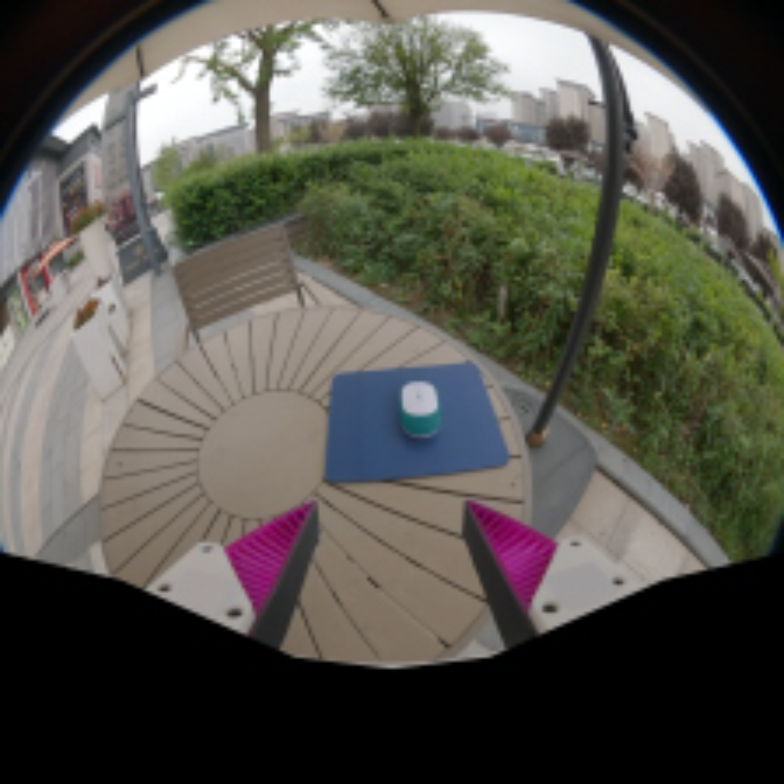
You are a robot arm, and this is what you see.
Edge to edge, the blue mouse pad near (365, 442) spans 25.2 centimetres.
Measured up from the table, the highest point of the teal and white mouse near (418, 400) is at 4.2 centimetres.
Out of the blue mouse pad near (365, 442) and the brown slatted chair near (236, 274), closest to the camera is the blue mouse pad.
